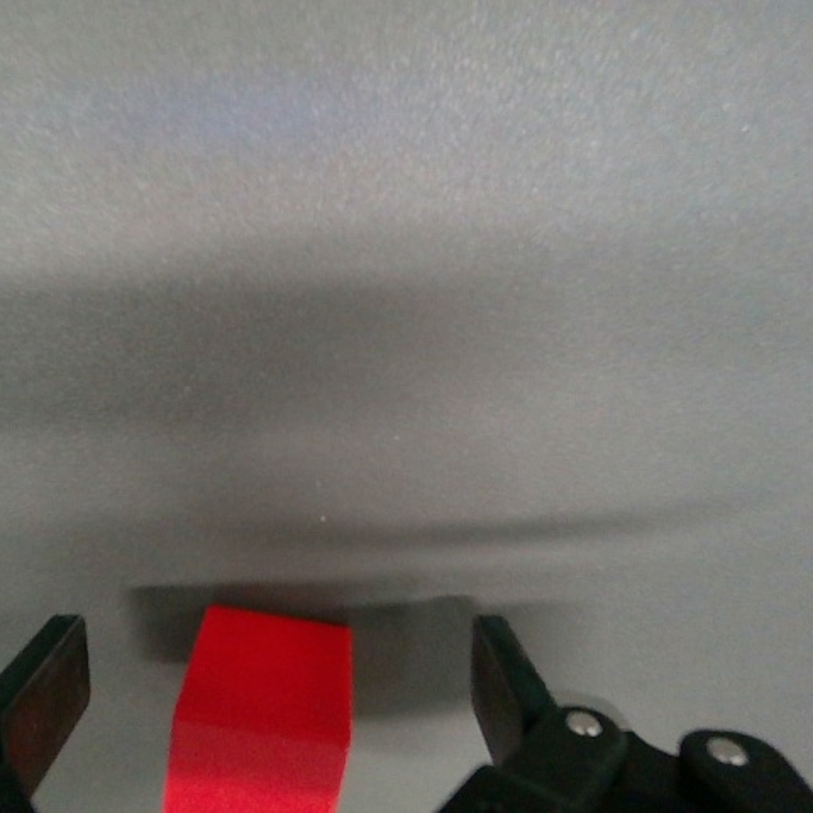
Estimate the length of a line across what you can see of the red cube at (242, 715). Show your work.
Actual size ≈ 3.3 cm
Edge pixels: (176, 706), (351, 730)
Size in pixels = √((351 - 176)² + (730 - 706)²) = 177 px
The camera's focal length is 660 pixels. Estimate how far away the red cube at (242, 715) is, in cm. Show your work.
Distance = focal length · actual size / size in pixels = 660 · 3.3 / 177 = 12.3 cm
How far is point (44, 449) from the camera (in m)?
0.14
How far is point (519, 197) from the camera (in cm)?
12.5
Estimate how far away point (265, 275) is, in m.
0.13
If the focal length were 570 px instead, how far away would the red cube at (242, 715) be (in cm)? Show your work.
Distance = focal length · actual size / size in pixels = 570 · 3.3 / 177 = 10.6 cm
